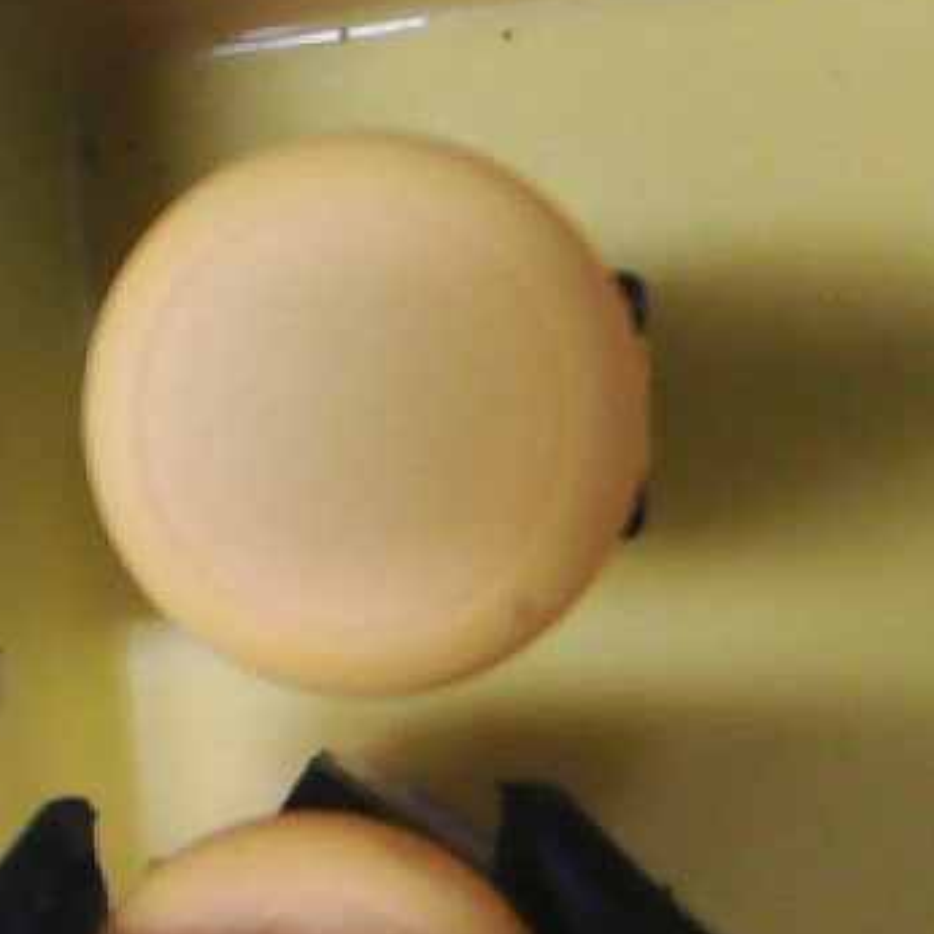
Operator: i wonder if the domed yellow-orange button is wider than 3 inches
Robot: nope
